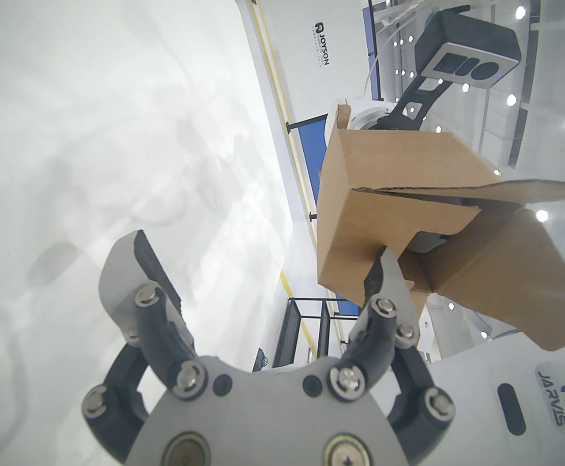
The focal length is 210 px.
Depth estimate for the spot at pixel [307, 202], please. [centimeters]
343.6 cm

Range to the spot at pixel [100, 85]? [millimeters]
168 mm

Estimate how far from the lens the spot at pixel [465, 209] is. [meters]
0.095 m

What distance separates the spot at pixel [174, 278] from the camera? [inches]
9.2 in

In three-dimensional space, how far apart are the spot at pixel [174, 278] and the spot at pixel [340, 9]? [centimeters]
298.2 cm

